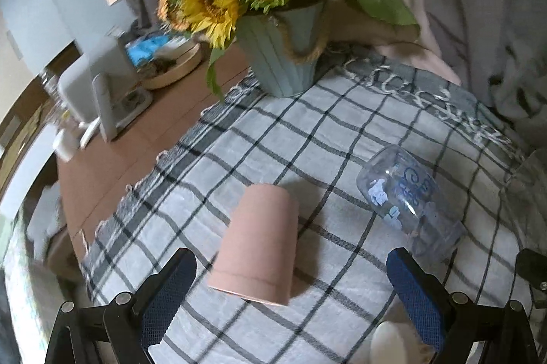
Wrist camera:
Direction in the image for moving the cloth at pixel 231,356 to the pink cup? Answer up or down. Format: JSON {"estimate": "up"}
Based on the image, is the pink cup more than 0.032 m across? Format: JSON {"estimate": true}
